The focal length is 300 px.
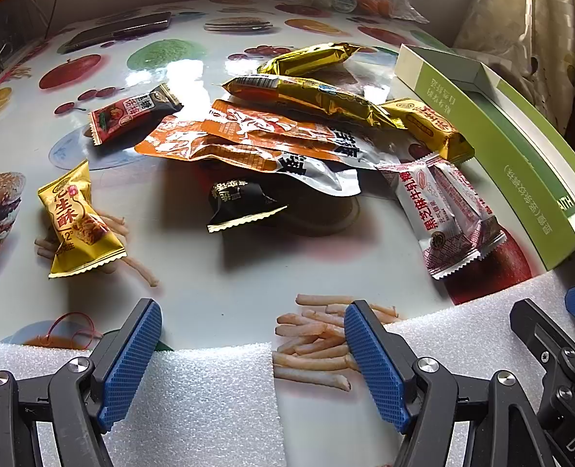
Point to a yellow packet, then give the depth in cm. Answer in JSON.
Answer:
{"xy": [80, 226], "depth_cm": 11.5}

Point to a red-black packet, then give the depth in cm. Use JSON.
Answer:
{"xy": [134, 112], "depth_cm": 17.1}

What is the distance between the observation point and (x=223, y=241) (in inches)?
5.56

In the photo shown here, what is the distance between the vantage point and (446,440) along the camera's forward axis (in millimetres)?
48

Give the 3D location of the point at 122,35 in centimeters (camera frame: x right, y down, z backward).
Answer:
(-22.2, -28.0, -30.3)

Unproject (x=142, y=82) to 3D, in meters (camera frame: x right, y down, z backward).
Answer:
(-0.127, -0.137, -0.221)

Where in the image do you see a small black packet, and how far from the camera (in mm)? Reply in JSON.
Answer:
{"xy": [241, 205], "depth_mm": 139}

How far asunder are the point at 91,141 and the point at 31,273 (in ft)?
0.347

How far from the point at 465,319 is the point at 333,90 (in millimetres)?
163

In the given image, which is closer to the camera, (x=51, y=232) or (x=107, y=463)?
(x=107, y=463)

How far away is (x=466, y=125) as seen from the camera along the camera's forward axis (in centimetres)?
20.3

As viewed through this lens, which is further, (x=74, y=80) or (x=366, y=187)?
(x=74, y=80)

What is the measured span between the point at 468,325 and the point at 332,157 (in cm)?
11.7

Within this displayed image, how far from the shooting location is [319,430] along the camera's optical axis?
0.098 metres

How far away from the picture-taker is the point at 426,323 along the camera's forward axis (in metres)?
0.123

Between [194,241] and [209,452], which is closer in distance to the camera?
[209,452]

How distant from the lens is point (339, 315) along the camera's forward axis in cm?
12.7

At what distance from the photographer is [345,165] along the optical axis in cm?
16.7

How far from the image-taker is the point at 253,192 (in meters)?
0.141

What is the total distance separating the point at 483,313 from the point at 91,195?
0.222m
